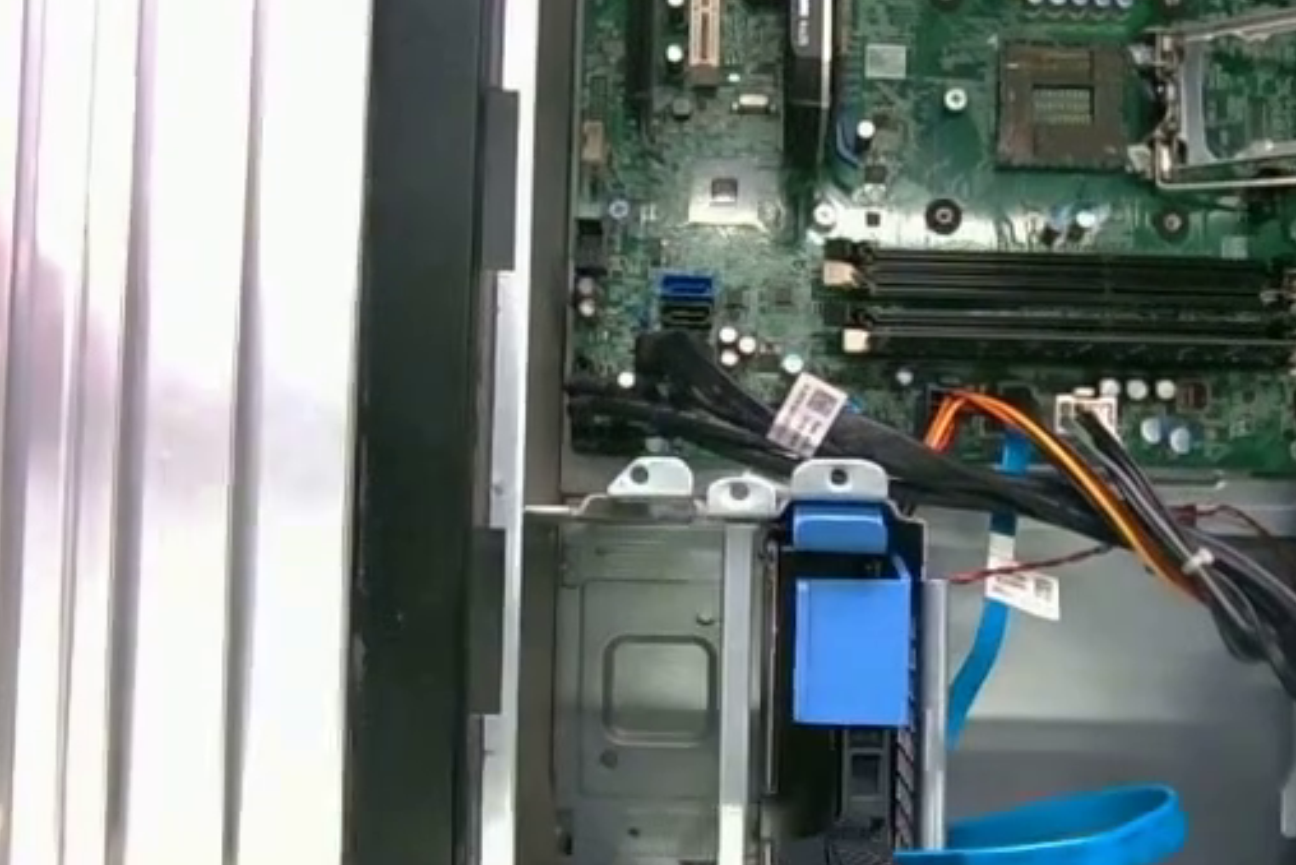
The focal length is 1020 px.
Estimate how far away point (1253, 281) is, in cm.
32.1
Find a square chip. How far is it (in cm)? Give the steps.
Pixel: (1062, 116)
Opposite edges: (1001, 107), (1123, 107)
Size in pixels = 1123 - 1001 = 122 px
Real size: about 4.0 cm
Depth = focal length * real size / size in pixels = 1020 * 4.0 / 122 = 33.4 cm
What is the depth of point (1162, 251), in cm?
32.9
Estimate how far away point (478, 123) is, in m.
0.171
